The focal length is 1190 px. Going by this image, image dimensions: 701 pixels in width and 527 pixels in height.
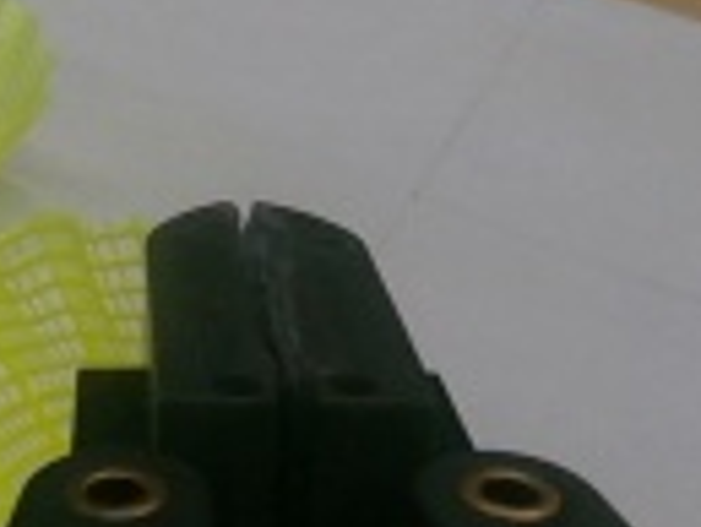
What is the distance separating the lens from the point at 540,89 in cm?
35.2

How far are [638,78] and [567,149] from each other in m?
0.06

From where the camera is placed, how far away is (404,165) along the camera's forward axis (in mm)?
306

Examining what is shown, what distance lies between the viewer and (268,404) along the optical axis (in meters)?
0.08

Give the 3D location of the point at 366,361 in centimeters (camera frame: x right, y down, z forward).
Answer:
(0.1, 0.7, 8.8)

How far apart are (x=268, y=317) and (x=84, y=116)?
0.21m

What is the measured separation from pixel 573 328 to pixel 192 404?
199 mm

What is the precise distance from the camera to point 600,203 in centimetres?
31.2

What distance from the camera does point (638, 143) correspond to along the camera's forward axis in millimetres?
339

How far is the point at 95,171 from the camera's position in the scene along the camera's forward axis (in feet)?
0.91

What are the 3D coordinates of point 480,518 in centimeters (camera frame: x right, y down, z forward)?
(0.7, 1.5, 7.3)

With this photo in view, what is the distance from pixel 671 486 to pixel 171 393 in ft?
0.59

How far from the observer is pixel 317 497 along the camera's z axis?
0.08 meters

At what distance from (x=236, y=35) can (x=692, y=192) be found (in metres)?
0.13

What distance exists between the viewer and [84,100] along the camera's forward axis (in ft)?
0.98

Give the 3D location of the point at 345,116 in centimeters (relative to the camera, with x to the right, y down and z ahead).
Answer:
(-0.3, -3.9, 31.8)

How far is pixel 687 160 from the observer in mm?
338
